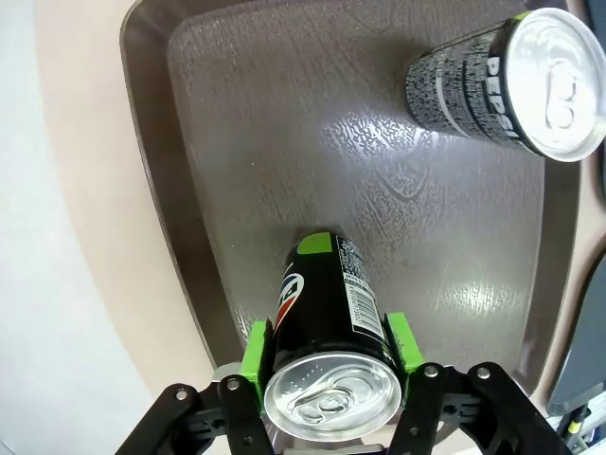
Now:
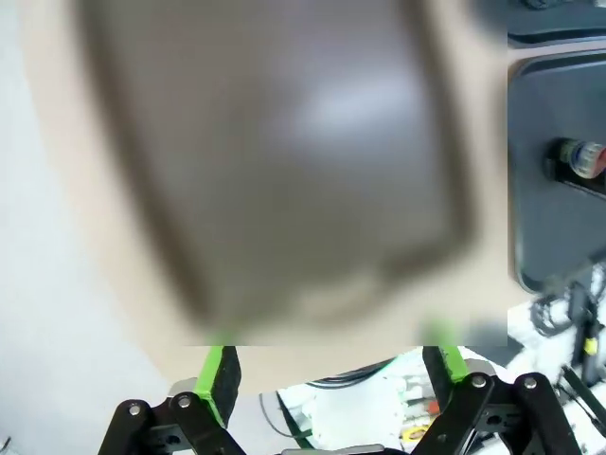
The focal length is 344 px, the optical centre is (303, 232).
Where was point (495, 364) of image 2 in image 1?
hidden
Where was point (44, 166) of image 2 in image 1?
[77, 264]
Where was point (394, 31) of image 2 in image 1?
[535, 202]
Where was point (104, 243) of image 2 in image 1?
[155, 361]
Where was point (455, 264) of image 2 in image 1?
hidden
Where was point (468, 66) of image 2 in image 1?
[579, 240]
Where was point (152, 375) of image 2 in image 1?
out of view
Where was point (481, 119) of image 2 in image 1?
[570, 288]
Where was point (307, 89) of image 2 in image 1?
[436, 256]
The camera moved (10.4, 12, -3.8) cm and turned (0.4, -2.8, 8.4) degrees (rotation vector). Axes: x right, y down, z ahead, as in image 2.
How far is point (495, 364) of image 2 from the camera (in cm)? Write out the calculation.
Match in image 1: hidden, so can't triangulate
Depth by eye ≈ 56.9 cm
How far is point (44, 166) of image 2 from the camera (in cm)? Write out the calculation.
Match in image 1: (77, 264)
Lens distortion: too large to triangulate
Depth by eye ≈ 28.0 cm
